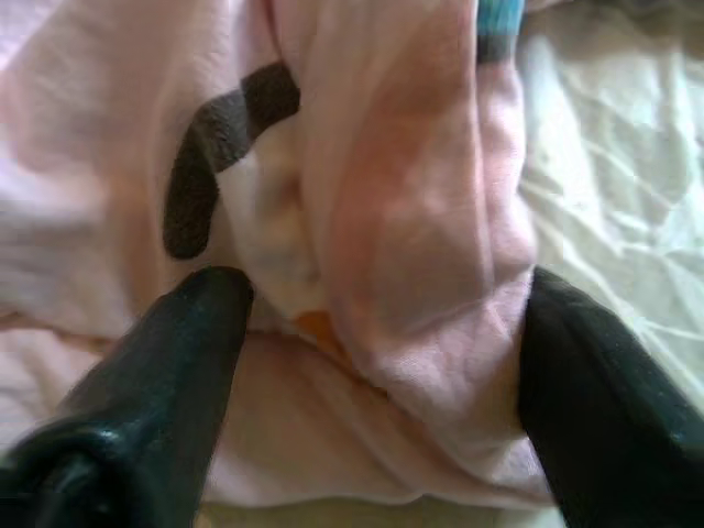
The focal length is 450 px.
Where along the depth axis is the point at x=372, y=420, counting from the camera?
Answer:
3.7 inches.
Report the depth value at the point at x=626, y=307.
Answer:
Close to 5.0 inches.
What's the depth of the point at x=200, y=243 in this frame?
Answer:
It's about 3.7 inches away.
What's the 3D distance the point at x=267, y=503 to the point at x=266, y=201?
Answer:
About 2.9 inches.
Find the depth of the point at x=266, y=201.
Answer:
The point at x=266, y=201 sits about 3.2 inches away.
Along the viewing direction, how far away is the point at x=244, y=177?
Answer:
The point at x=244, y=177 sits about 3.2 inches away.
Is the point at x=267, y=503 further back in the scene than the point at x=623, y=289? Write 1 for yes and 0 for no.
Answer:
0
